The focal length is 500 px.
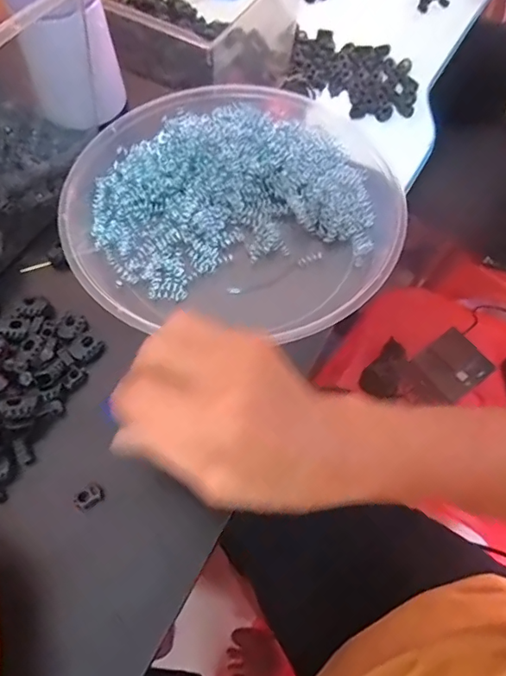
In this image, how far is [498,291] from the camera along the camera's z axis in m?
0.80

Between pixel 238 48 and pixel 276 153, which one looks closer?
pixel 276 153

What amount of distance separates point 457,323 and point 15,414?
55.0cm

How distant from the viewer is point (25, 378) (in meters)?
0.31

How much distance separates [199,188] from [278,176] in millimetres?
61

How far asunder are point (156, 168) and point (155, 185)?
14 millimetres

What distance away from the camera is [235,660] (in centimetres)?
76.6

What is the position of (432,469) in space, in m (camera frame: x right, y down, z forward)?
(0.098, 0.072, 0.271)

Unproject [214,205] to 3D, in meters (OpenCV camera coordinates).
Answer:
(-0.029, -0.100, 0.376)

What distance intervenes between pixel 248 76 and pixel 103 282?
35.9 centimetres

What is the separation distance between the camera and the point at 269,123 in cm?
39.1

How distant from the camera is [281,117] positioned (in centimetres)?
39.6

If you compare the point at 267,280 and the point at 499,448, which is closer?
the point at 499,448

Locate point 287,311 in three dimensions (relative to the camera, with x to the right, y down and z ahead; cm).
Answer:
(2.6, -2.0, 37.2)

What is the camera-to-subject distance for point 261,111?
0.40 metres

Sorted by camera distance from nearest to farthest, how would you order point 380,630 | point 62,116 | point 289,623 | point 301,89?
point 380,630, point 62,116, point 289,623, point 301,89

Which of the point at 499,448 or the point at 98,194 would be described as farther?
the point at 98,194

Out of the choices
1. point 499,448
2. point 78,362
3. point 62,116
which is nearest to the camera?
point 499,448

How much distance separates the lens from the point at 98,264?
0.36m

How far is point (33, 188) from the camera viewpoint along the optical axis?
1.211 ft

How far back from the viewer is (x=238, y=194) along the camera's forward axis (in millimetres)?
379

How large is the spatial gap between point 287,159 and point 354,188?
5.6 cm

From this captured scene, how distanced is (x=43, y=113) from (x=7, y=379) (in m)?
0.24
